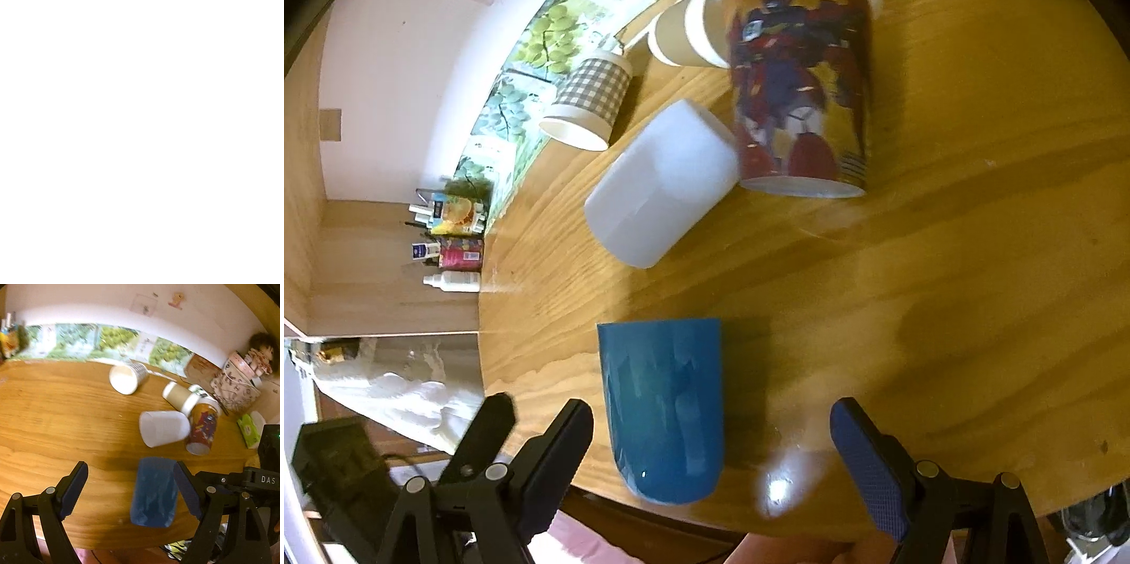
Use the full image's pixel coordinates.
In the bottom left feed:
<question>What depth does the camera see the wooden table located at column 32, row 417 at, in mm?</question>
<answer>Its depth is about 203 mm.</answer>
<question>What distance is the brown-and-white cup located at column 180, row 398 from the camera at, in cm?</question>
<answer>Looks like 30.7 cm.</answer>
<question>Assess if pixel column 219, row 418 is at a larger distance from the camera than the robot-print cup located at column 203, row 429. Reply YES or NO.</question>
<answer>YES.</answer>
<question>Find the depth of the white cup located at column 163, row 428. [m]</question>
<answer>About 0.227 m.</answer>
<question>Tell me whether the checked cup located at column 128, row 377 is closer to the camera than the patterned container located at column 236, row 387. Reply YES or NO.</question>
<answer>YES.</answer>
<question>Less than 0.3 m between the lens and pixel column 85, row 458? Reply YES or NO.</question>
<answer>YES.</answer>
